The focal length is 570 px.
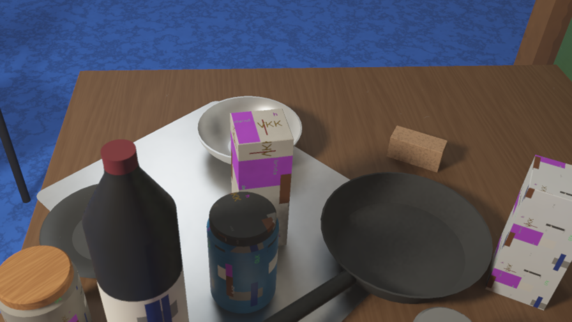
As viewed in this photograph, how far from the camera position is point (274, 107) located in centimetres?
103.2

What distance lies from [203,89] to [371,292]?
564 millimetres

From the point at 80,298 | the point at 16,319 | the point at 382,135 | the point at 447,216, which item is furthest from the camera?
the point at 382,135

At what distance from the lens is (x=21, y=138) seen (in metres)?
2.32

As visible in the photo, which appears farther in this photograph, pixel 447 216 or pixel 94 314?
pixel 447 216

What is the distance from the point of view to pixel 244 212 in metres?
0.68

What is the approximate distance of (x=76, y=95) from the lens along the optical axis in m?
1.10

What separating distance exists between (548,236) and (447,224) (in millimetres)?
193

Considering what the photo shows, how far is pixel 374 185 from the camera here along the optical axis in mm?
895

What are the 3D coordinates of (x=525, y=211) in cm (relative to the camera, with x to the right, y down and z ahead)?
(28.7, 6.0, 68.7)

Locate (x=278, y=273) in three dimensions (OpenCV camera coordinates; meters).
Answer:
(-0.011, 0.155, 0.792)

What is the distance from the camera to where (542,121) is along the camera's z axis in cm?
110.6

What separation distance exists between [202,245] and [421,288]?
0.31 metres

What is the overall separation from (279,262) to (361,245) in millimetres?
122

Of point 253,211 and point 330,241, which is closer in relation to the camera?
point 253,211

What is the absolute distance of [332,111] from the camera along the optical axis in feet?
3.60

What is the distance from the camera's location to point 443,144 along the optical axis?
0.96 metres
